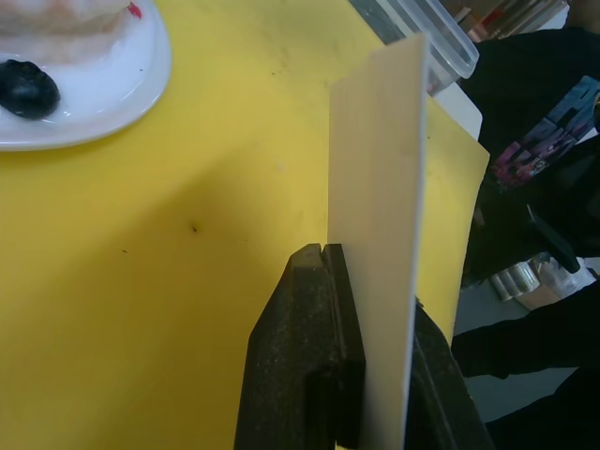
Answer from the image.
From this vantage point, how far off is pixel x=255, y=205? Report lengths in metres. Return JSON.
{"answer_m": 0.148}
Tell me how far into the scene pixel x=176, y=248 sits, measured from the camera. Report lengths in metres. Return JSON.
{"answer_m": 0.116}
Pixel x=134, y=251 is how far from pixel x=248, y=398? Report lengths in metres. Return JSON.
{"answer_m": 0.068}
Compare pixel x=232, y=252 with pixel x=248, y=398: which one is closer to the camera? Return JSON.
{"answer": "pixel x=248, y=398"}
